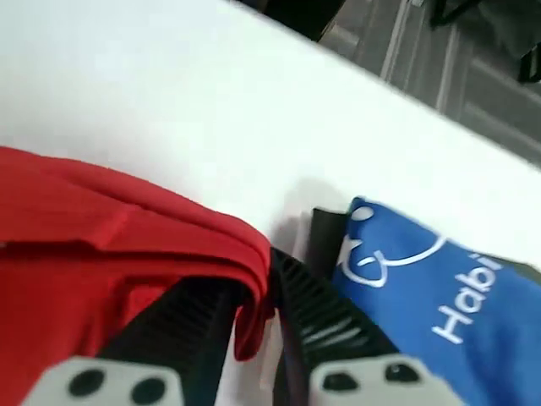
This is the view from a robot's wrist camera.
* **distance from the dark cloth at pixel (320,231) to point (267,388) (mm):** 100
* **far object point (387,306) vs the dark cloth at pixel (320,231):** dark cloth at pixel (320,231)
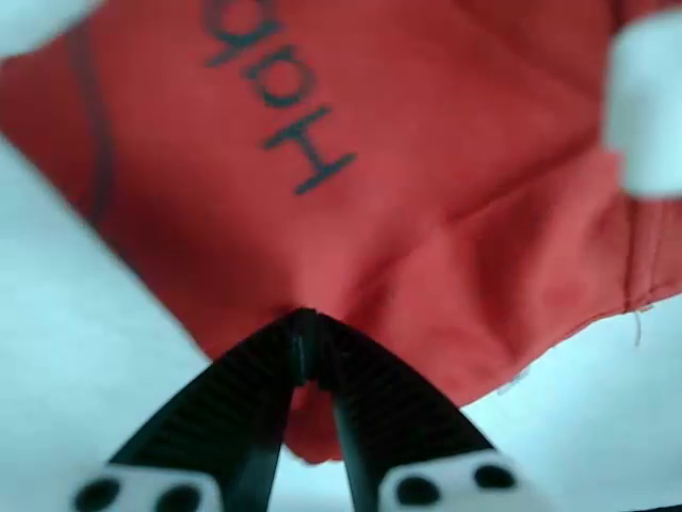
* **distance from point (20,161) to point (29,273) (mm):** 40
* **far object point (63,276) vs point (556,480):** point (556,480)
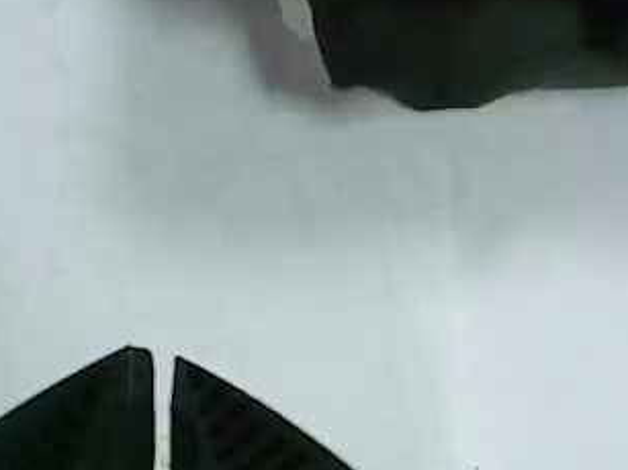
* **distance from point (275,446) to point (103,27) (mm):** 181
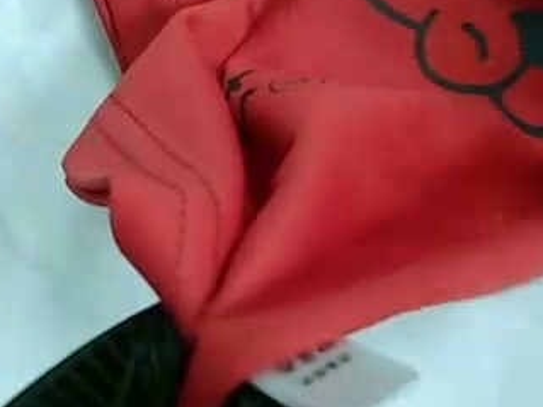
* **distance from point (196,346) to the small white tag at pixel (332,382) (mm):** 25
